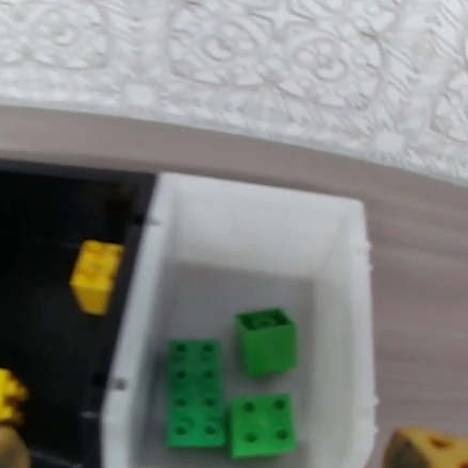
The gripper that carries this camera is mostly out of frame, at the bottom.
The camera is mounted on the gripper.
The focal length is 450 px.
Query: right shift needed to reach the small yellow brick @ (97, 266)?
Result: no
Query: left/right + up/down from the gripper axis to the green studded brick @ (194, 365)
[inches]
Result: Move the gripper 0.4 inches left and 3.6 inches down.
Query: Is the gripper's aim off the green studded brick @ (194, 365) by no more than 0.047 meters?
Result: no
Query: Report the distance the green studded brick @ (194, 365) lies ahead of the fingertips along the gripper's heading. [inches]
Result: The green studded brick @ (194, 365): 5.1 inches.
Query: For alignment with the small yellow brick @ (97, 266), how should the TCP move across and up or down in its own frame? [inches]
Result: The alignment correction needed for the small yellow brick @ (97, 266) in the tool frame is 2.7 inches left and 2.0 inches down.
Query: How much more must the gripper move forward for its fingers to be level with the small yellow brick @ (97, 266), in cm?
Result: 16.8 centimeters in the pointing direction.
